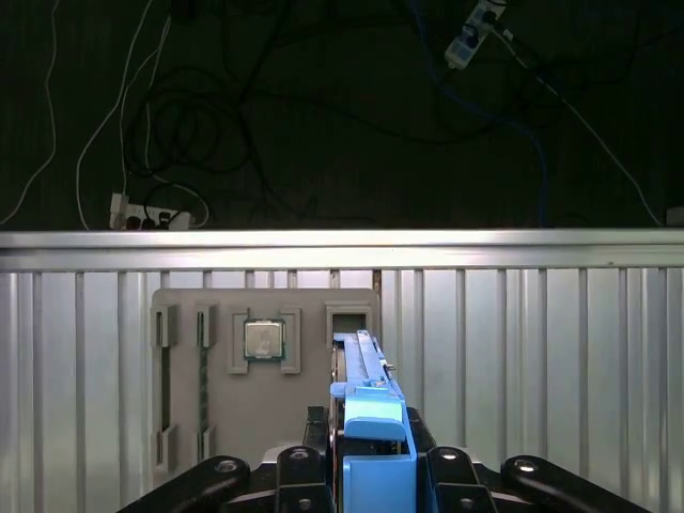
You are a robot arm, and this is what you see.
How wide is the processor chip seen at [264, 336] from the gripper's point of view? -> 3.4 centimetres
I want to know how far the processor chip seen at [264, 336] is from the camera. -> 37.7 centimetres
